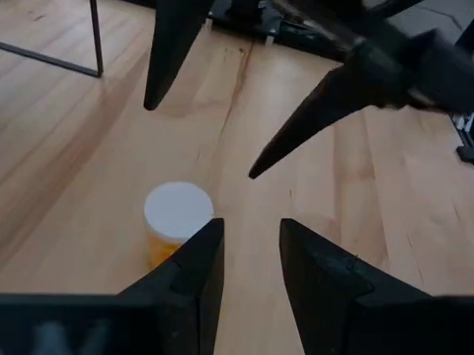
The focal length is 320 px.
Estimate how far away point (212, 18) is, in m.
0.537
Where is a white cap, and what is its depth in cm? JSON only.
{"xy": [178, 206], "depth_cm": 20.6}
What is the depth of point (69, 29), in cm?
45.3
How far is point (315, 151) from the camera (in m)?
0.376
